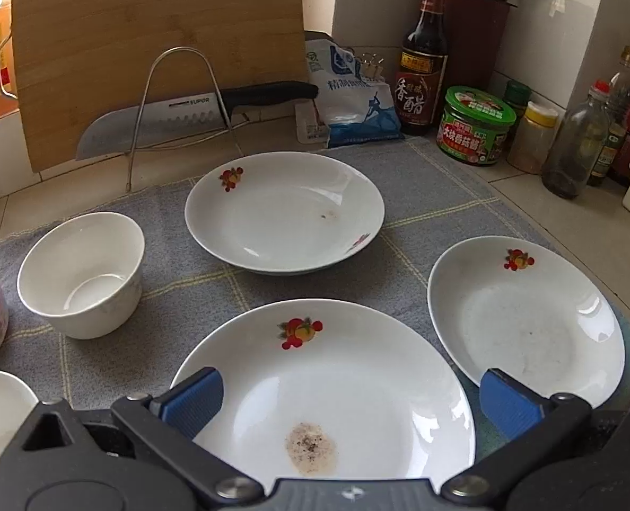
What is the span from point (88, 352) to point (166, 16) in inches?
14.02

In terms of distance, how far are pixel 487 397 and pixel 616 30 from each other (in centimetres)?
58.8

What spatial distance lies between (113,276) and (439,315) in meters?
0.267

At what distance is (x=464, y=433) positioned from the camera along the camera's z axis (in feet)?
0.673

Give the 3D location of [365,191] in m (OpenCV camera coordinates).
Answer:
(0.048, -0.062, 0.383)

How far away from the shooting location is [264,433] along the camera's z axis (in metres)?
0.226

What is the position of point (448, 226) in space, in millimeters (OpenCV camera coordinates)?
(139, -31, 396)

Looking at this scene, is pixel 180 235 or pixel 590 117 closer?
pixel 180 235

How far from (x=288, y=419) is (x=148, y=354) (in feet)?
0.380

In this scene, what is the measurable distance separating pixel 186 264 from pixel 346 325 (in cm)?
15.5

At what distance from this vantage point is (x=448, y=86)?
1.744 ft

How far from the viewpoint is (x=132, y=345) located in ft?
0.892

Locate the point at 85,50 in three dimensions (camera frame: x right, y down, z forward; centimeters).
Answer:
(-25.3, -22.4, 33.3)

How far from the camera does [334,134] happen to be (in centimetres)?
49.7

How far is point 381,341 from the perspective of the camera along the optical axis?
0.862ft

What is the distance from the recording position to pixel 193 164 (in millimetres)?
461

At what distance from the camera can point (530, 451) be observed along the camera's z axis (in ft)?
0.204

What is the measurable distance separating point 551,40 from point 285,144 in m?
0.421

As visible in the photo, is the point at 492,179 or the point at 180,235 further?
the point at 492,179

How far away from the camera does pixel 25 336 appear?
26.4 cm

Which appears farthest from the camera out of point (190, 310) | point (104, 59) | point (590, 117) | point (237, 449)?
point (590, 117)

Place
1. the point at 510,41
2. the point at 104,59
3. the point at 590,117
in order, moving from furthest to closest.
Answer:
the point at 510,41 → the point at 590,117 → the point at 104,59

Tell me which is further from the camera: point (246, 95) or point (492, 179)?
point (492, 179)
